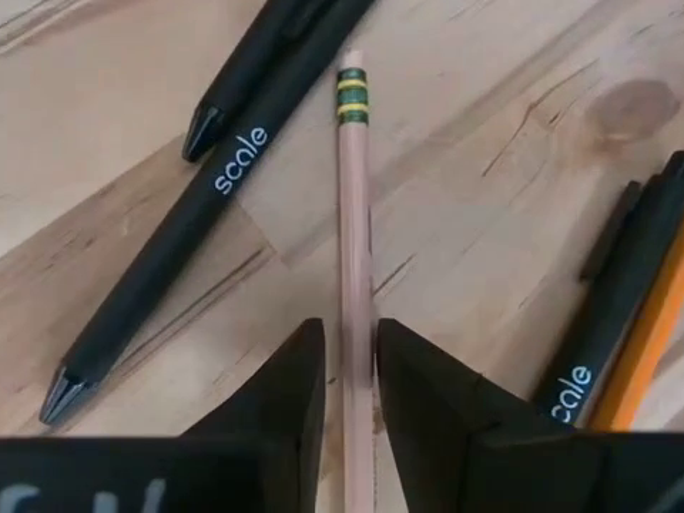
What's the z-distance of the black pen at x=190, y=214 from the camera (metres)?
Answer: 0.103m.
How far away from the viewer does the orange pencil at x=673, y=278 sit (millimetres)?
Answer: Approximately 121mm.
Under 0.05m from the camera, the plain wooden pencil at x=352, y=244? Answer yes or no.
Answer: No.
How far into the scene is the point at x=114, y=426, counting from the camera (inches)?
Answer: 4.0in, roughly.
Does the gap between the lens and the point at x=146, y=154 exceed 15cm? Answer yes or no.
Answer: No.
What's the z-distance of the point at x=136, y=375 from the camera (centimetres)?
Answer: 10.4cm or so.
